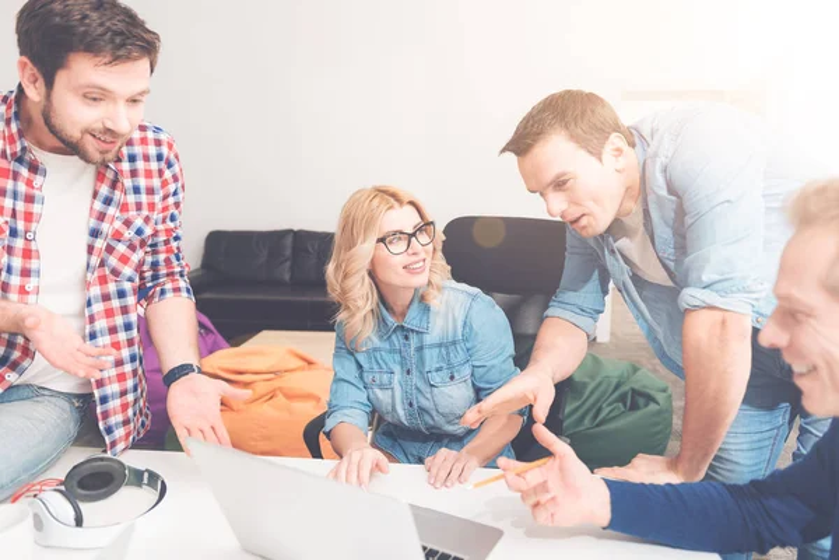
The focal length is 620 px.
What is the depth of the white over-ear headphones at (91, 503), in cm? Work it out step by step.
Opposite edges: (39, 545), (140, 467)
Real span ≈ 17.1 cm
Apparent span = sqrt((140 - 39)^2 + (545 - 467)^2) = 128 px
Depth = focal length * real span / apparent span = 620 * 17.1 / 128 = 82.8 cm
